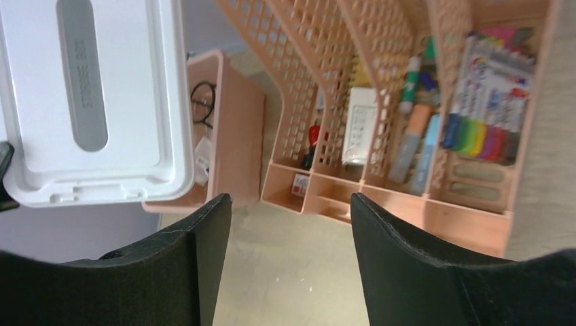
**Question:** how far forward must the claw go to be level with the white lid at (96, 128)
Reply in plain English.
**Answer:** The approach depth from the fingertips to the white lid at (96, 128) is about 15.4 centimetres.

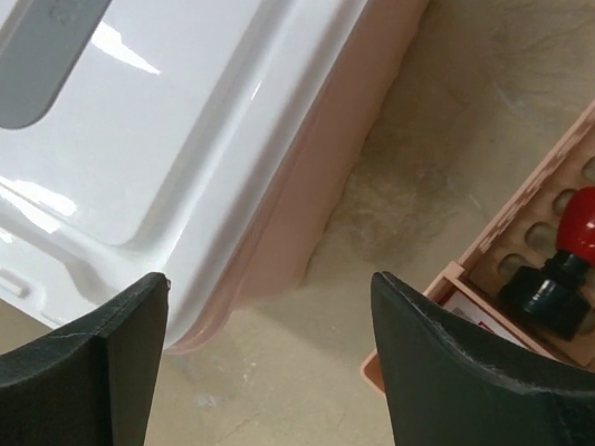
**Question:** how far forward must the claw go to be level with the white lid
Reply in plain English.
**Answer:** The approach depth from the fingertips to the white lid is about 4.8 centimetres.

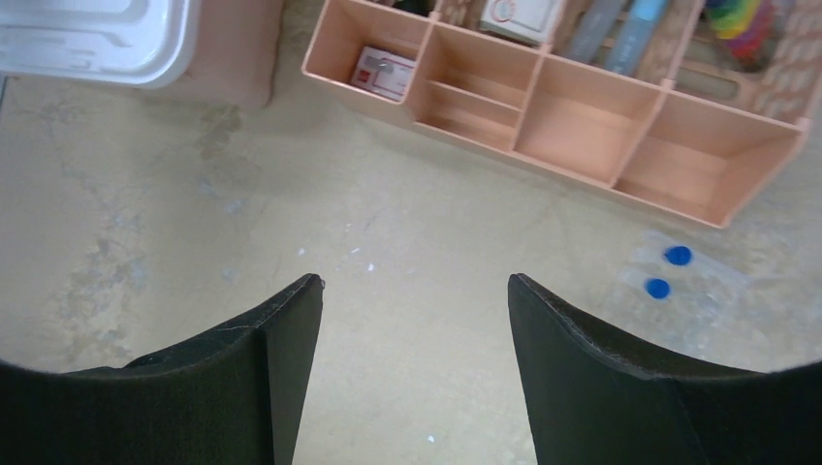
**Question:** how far forward must the claw go to be level with the white lid
Reply in plain English.
**Answer:** The approach depth from the fingertips to the white lid is about 18.6 centimetres.

